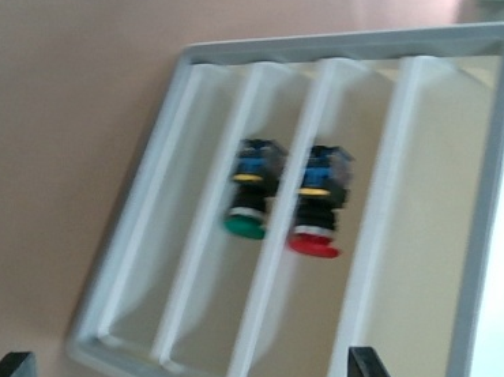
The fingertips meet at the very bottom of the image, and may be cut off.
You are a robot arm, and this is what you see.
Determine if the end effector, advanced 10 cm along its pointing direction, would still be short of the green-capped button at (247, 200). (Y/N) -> Y.
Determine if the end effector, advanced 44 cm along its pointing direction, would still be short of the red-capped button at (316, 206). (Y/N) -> N.
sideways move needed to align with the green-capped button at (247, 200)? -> Right: 1.0 in.
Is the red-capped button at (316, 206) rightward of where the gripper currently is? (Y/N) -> Y.
